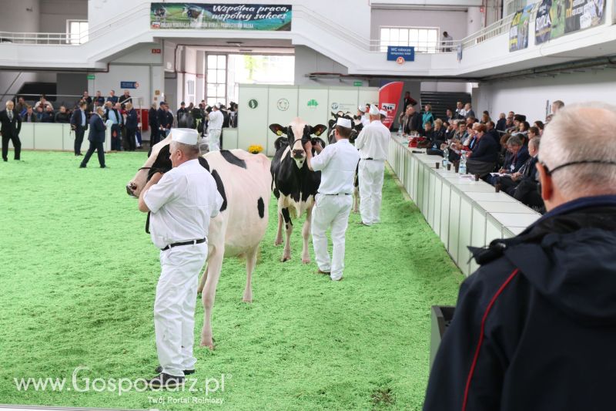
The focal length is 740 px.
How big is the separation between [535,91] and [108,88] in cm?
1946

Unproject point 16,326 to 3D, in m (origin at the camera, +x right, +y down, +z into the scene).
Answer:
(-2.77, 1.15, 7.00)

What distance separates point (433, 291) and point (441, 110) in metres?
28.6

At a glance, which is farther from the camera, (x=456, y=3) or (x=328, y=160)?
(x=456, y=3)

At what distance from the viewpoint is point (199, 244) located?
550cm

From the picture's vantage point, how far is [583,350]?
67.7 inches

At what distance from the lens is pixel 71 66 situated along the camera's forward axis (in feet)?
107

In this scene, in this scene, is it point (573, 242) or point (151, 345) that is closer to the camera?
point (573, 242)

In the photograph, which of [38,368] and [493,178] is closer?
[38,368]

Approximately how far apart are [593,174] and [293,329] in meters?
5.44

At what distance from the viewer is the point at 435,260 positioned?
10.3 metres

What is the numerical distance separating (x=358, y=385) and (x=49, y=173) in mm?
16375

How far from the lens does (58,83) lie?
36188 millimetres

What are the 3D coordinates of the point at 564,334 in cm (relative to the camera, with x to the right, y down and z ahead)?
(60, 30, 172)

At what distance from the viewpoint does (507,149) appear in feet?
42.0

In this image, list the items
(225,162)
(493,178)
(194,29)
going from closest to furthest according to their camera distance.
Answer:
(225,162), (493,178), (194,29)

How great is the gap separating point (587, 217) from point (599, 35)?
42.5ft

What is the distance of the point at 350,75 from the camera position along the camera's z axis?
3369 centimetres

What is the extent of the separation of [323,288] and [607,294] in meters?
7.27

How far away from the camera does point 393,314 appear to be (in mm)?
7738

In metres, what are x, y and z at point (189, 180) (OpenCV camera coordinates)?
(-0.87, -0.18, 5.37)

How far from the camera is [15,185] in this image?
1753 cm

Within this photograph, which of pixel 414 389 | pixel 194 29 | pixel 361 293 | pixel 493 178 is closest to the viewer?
pixel 414 389
